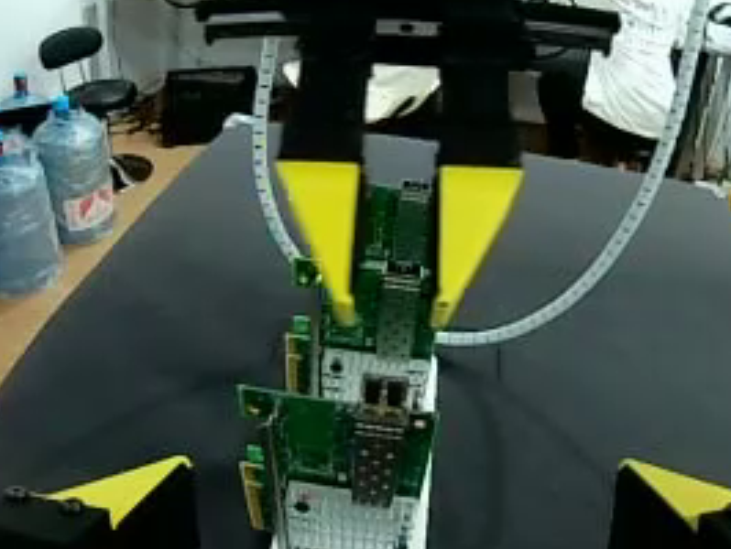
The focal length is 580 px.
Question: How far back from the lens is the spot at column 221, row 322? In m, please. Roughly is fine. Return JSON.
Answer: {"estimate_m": 0.43}

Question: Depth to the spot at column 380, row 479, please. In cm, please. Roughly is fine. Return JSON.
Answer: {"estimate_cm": 19}

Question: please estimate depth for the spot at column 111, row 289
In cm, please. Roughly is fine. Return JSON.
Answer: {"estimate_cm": 45}

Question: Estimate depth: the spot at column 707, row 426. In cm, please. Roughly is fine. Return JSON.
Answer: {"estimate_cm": 36}

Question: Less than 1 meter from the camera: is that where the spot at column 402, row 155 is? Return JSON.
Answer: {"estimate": true}

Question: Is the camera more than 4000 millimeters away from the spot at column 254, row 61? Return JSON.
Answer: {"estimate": false}

